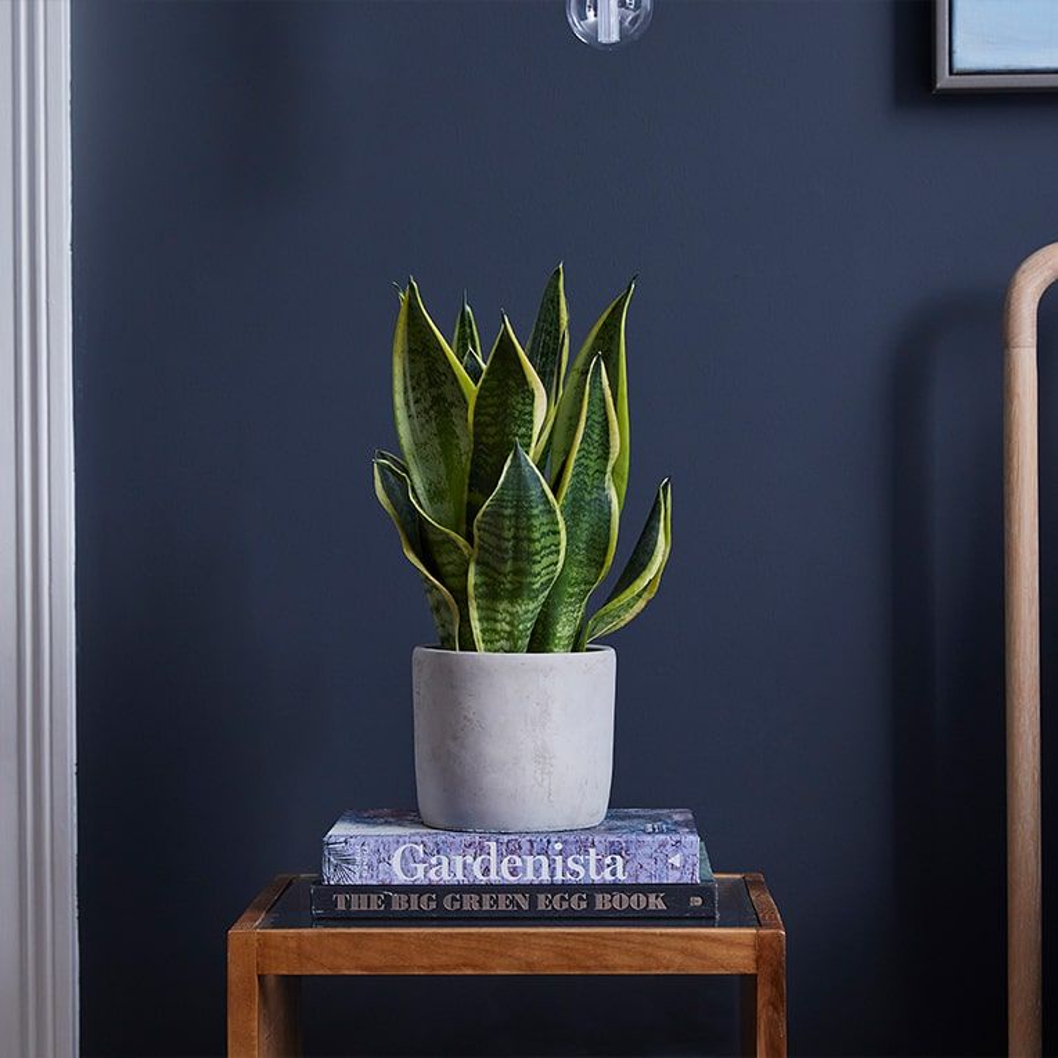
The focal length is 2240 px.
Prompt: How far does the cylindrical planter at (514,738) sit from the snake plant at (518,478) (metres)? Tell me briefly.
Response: Roughly 0.19 meters in a straight line.

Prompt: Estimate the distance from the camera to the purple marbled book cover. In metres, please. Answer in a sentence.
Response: It's about 1.57 meters away.

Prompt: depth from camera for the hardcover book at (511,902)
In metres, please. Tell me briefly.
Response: 1.56 meters from the camera.

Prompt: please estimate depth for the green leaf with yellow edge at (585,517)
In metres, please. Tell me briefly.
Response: About 1.63 meters.

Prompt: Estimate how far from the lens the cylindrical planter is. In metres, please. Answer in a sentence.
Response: The depth is 1.59 meters.

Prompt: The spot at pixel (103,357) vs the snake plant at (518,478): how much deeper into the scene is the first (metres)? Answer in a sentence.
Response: The spot at pixel (103,357) sits 0.37 meters further back.

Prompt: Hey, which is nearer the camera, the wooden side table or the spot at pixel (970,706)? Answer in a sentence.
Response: The wooden side table is closer to the camera.

